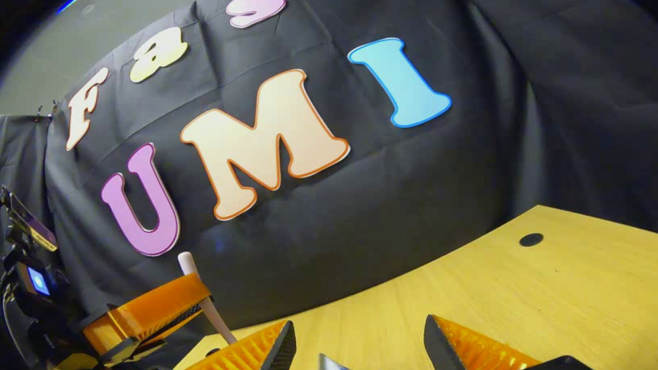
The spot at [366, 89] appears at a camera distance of 22.1 in.
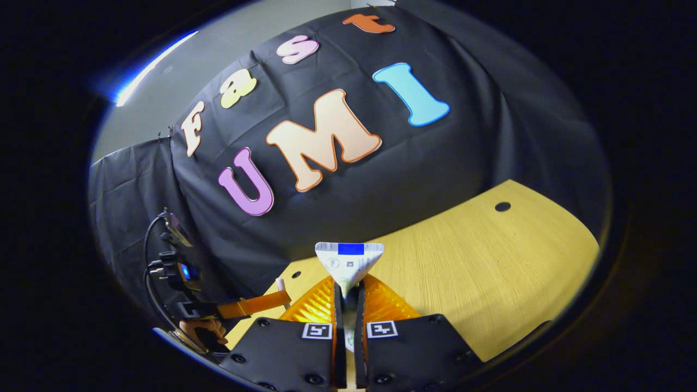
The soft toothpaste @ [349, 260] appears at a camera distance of 4.5 in.
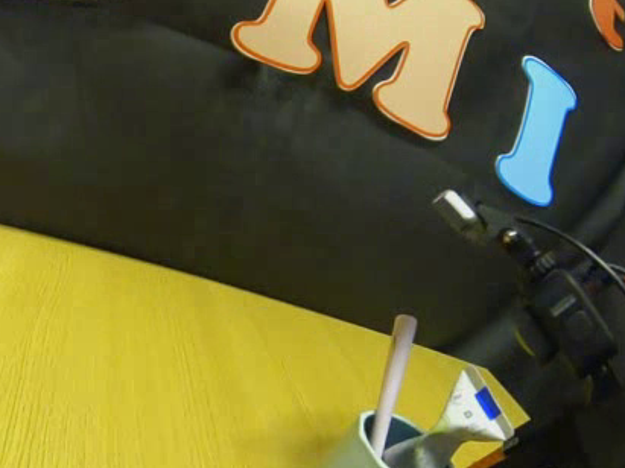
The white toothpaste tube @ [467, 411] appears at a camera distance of 9.8 in.
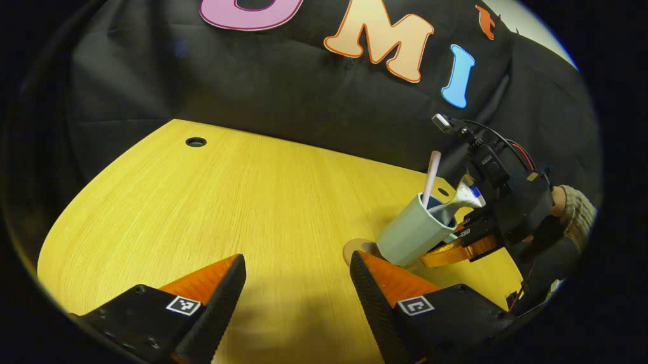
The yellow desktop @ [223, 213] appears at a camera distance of 11.4 in.
